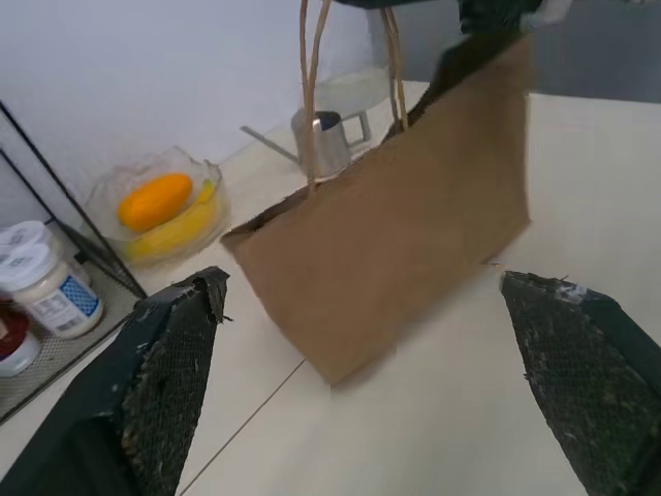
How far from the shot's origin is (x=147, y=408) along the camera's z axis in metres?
0.06

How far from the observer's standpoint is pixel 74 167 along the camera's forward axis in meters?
0.54

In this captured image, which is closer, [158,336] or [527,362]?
[158,336]

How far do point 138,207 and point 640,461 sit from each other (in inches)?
22.68

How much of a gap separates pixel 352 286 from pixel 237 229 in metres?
0.09

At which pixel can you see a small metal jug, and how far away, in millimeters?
(324, 140), 560 millimeters

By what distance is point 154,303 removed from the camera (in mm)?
77

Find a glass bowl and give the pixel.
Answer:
(155,207)

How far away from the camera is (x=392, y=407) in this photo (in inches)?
12.39

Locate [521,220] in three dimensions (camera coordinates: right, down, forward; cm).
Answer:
(15.6, -2.5, 33.2)

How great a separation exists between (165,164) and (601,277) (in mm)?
566

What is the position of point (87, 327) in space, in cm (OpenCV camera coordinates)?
(-27.0, 8.5, 44.7)

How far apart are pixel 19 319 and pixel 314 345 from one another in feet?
1.16

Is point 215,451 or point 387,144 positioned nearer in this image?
point 387,144

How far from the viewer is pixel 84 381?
6.1 cm

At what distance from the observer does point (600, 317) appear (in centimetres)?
7.1

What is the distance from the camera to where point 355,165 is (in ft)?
0.78

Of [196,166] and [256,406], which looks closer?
[256,406]

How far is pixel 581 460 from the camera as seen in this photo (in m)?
0.07
